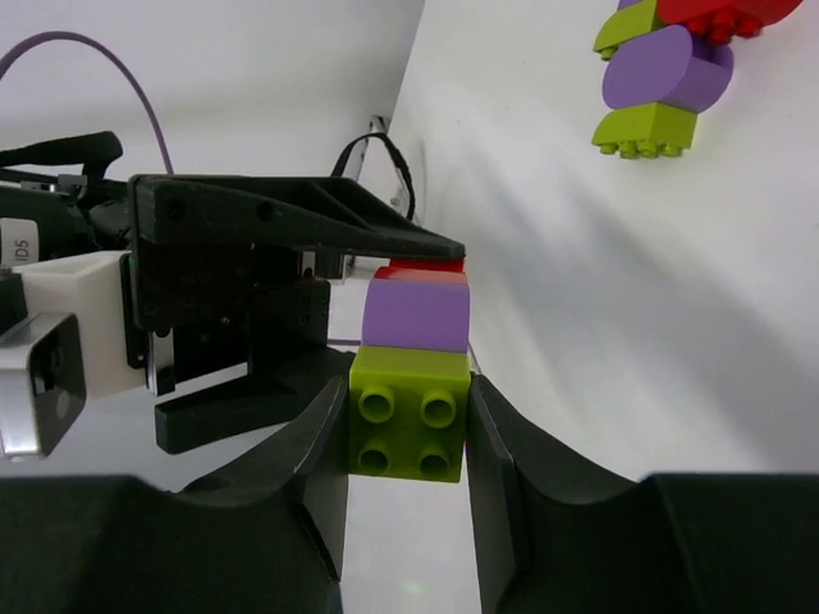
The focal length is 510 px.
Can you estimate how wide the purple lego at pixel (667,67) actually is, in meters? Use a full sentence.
The true width of the purple lego at pixel (667,67) is 0.040 meters.
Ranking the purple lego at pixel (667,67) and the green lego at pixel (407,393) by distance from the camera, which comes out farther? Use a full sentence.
As for the purple lego at pixel (667,67) and the green lego at pixel (407,393), the farther away is the purple lego.
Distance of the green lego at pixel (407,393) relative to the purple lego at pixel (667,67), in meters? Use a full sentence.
Between the purple lego at pixel (667,67) and the green lego at pixel (407,393), the distance is 0.239 meters.
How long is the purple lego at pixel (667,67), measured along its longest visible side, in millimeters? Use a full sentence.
A ruler laid along the purple lego at pixel (667,67) would read about 66 millimeters.
